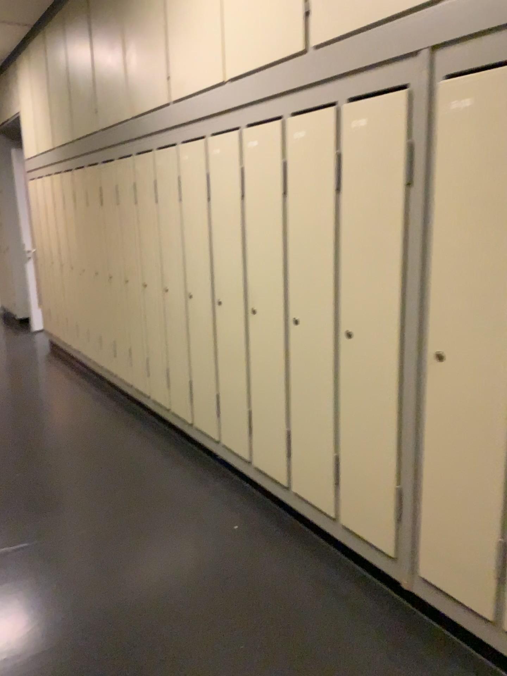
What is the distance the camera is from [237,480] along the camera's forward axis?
9.82ft

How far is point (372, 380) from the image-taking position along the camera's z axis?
1990 mm

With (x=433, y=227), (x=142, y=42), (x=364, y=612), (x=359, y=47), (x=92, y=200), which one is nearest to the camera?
(x=433, y=227)

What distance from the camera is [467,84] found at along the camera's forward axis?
1.52 m

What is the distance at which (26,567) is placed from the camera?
2.28m

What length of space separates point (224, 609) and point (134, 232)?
8.03ft

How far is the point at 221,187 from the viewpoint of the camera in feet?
8.79

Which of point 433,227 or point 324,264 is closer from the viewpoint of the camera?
point 433,227

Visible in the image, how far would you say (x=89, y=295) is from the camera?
4715 mm

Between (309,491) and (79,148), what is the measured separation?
10.7 feet

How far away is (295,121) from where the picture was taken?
2152 millimetres

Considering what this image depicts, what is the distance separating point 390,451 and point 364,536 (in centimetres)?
41

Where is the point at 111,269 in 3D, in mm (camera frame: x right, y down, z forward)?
(-1056, -457, 4188)

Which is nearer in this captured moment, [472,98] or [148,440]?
[472,98]

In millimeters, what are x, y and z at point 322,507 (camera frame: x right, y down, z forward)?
(291, 736, 2340)

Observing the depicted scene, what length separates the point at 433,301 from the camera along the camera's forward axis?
172cm

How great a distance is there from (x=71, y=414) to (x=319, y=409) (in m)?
2.38

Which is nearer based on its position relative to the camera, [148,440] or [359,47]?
[359,47]

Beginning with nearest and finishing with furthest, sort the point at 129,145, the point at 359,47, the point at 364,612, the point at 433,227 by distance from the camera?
the point at 433,227, the point at 359,47, the point at 364,612, the point at 129,145

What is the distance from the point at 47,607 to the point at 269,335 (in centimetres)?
136

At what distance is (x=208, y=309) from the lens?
2.96 meters

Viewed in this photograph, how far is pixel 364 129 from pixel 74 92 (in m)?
3.20

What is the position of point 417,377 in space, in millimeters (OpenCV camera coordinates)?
(532, 152, 1812)
